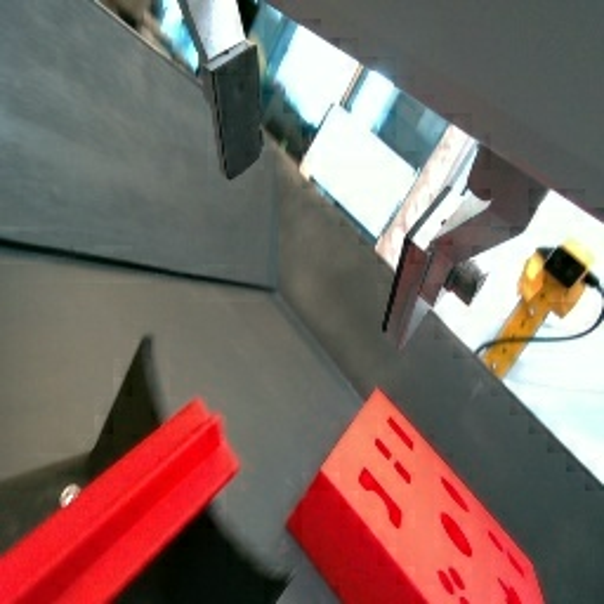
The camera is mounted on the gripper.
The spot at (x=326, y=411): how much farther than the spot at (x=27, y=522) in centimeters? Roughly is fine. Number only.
29

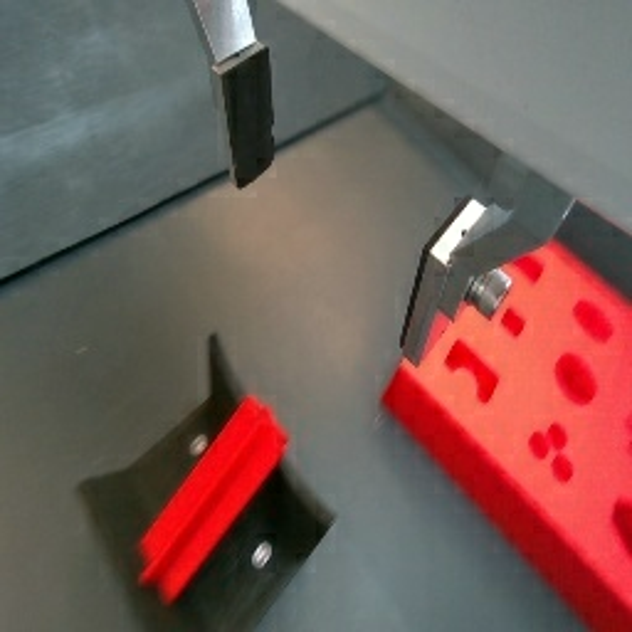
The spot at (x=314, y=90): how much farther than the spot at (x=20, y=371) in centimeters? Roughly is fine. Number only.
20

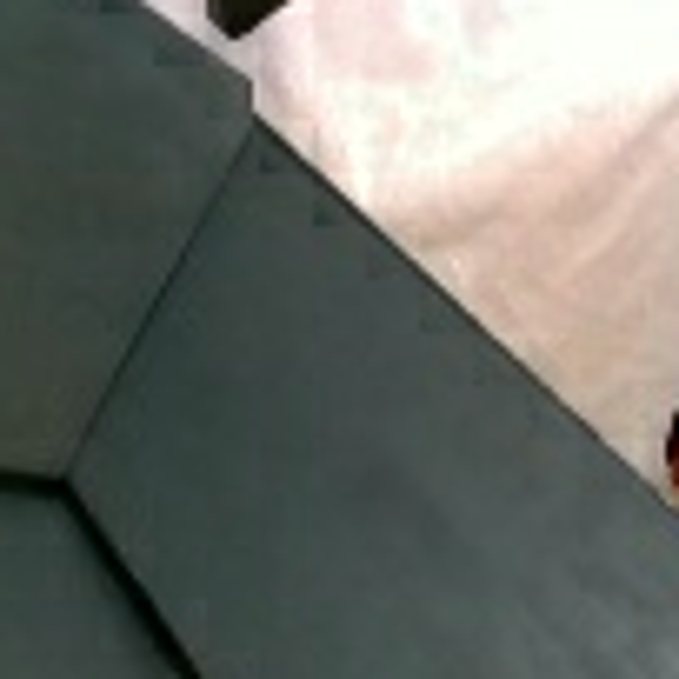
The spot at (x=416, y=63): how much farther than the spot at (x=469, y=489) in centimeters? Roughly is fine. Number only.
19

